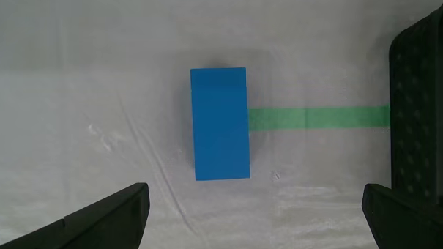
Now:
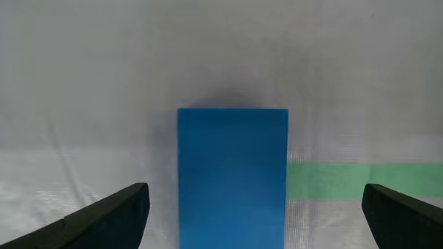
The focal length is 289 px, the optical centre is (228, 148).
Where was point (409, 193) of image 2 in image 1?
[332, 125]
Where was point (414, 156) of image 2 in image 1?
[332, 102]
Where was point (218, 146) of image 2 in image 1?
[211, 88]
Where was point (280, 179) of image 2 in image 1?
[244, 105]
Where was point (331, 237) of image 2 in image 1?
[285, 154]
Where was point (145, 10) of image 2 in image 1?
[168, 25]
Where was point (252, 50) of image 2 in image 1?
[229, 44]
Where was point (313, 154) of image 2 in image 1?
[269, 102]
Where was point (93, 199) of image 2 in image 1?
[141, 133]
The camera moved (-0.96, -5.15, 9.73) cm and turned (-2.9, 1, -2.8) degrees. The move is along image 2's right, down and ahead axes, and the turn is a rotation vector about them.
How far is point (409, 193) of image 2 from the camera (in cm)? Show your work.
Same point in image 1: (332, 125)
Lens distortion: small
With the camera's turn undone = (332, 125) rotated by (2.9, -1, 2.8) degrees = (328, 115)
Parallax in x = 328 - 409 = -81 px
Pixels from centre = 328 - 228 = 100 px
Depth = (focal length * move right - pixels from centre * move ahead) / parallax = (289 * (-0.96) - 100 * 9.73) / (-81) = (-277.44 - 973) / (-81) = -1250.44 / (-81) = 15.4 cm
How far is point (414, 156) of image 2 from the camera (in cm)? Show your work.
Same point in image 1: (332, 102)
Lens distortion: small
With the camera's turn undone = (332, 102) rotated by (2.9, -1, 2.8) degrees = (330, 92)
Parallax in x = 330 - 414 = -84 px
Pixels from centre = 330 - 228 = 102 px
Depth = (focal length * move right - pixels from centre * move ahead) / parallax = (289 * (-0.96) - 102 * 9.73) / (-84) = (-277.44 - 992.46) / (-84) = -1269.9 / (-84) = 15.1 cm
